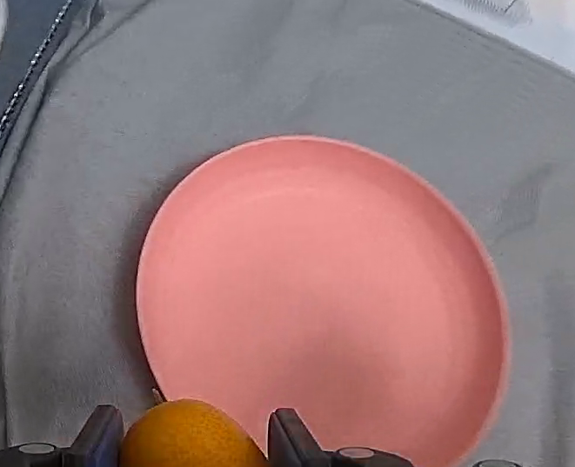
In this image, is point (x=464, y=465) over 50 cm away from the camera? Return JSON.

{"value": false}

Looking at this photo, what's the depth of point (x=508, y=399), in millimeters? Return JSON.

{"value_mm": 350}

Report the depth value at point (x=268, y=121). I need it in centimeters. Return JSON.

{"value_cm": 39.4}

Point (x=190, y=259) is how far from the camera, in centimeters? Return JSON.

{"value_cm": 32.4}

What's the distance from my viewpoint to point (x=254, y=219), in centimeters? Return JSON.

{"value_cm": 34.9}

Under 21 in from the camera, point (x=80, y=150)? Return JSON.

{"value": true}

